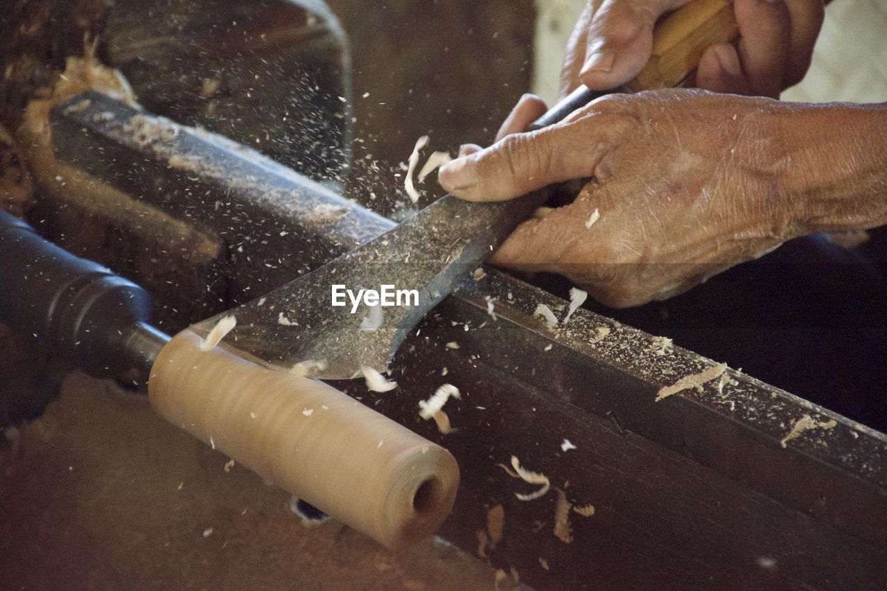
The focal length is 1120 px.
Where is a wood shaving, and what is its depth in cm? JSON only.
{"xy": [692, 381], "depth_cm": 53.2}
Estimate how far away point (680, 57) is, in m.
0.726
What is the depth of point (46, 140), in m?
0.736
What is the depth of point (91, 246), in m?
0.738
